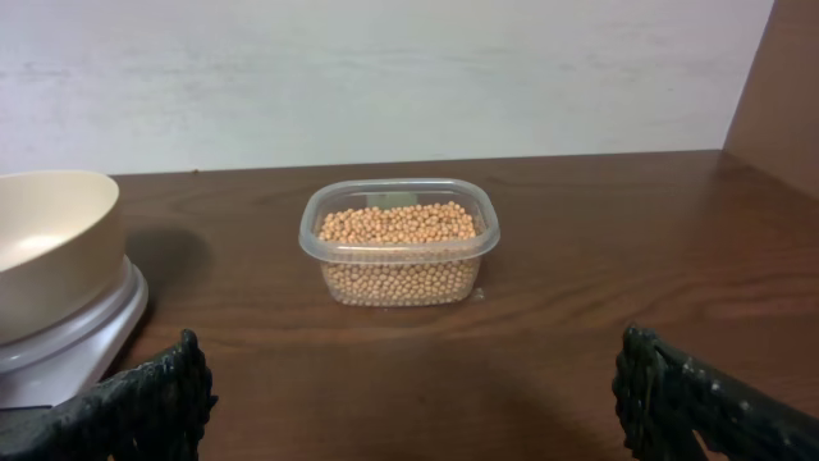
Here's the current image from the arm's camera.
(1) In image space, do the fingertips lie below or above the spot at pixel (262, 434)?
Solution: above
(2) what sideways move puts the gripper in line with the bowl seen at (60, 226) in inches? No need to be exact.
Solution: 12 left
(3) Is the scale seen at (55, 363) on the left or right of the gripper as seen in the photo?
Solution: left
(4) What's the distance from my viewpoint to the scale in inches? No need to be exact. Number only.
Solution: 11
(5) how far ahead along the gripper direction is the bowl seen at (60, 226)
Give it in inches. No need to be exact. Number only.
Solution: 10
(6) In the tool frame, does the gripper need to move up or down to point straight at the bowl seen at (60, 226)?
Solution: down
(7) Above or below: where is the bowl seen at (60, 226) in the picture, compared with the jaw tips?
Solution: above
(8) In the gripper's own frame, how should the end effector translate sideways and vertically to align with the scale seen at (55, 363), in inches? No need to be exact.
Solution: 9 left and 5 down
